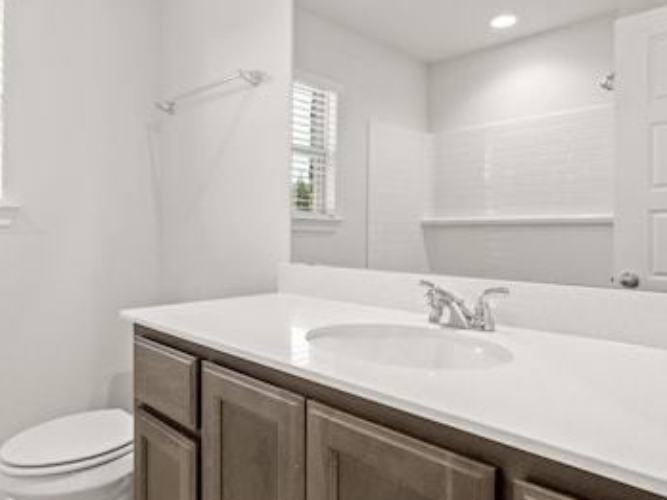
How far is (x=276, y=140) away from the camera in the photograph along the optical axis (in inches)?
69.1

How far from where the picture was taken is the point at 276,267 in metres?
1.78

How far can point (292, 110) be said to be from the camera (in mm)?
1695

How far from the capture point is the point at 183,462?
1111mm

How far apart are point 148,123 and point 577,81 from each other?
74.4 inches

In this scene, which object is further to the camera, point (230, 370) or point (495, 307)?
point (495, 307)

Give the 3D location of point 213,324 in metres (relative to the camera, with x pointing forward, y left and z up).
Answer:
(1.17, 0.30, -0.18)

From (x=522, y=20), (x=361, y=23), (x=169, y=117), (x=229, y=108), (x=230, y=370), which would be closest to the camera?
(x=230, y=370)

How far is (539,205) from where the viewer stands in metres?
1.20

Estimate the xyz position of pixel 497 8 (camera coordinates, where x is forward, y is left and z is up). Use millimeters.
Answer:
(1225, -395, 599)

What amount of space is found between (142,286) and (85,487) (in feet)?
3.32

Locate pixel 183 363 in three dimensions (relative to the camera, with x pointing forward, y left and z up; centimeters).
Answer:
(111, 36, -26)

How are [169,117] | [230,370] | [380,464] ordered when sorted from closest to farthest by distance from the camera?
1. [380,464]
2. [230,370]
3. [169,117]

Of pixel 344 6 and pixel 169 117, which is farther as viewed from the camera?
pixel 169 117

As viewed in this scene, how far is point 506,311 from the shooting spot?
123 centimetres

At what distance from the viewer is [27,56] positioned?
188 cm

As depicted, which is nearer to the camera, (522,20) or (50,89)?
(522,20)

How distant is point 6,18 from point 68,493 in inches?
71.7

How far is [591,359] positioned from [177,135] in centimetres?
194

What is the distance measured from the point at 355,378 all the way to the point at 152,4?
7.47ft

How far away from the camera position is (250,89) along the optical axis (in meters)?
1.85

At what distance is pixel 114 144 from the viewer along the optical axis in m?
2.18

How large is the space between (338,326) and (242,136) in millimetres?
1010
